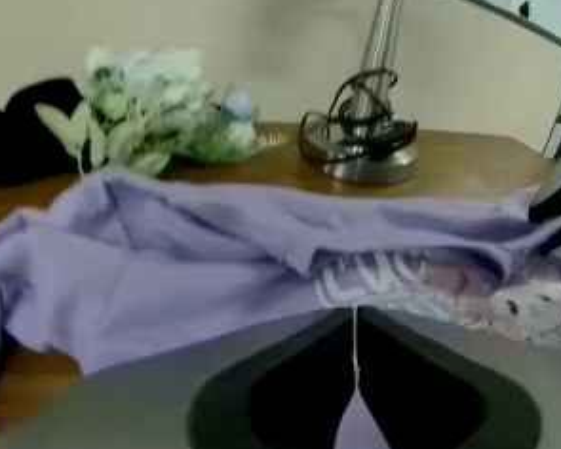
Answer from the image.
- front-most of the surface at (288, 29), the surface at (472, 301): surface at (472, 301)
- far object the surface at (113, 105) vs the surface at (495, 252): surface at (113, 105)
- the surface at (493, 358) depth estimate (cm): 6.0
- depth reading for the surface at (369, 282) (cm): 17.4
